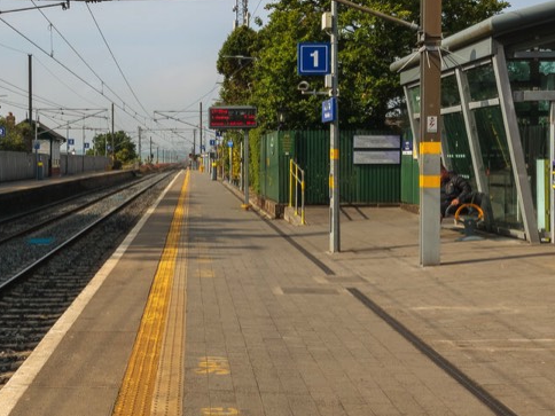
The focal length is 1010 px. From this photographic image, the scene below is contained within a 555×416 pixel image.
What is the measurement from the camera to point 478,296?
39.5ft

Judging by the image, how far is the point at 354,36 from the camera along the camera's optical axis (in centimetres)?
3068

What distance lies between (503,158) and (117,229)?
12.1 meters

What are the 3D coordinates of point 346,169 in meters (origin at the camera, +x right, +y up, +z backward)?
(2.02, 1.14, -29.89)

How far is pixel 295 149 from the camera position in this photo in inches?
1216

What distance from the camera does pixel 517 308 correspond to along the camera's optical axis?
11016 mm

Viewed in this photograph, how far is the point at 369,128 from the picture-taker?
30.3 meters

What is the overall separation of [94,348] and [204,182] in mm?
69173

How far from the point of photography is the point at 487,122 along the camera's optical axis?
769 inches

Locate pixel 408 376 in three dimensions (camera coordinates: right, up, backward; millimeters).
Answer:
(993, -1283, -7707)

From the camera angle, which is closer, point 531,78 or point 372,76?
point 531,78

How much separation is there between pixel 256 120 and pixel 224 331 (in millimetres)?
32342

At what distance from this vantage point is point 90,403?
669cm

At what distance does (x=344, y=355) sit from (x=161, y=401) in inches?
88.9

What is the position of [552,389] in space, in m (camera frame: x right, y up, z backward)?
(1.95, -1.30, -7.29)

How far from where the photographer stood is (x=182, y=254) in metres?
18.0

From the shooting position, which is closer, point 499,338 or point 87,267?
point 499,338

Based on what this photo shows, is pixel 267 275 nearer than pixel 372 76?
Yes

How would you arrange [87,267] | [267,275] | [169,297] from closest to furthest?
1. [169,297]
2. [267,275]
3. [87,267]

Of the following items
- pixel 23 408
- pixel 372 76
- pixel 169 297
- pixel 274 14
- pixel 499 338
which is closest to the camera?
pixel 23 408

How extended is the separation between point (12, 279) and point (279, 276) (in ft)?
13.3

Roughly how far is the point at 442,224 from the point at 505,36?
6106 millimetres

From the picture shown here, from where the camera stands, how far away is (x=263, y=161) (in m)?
36.5
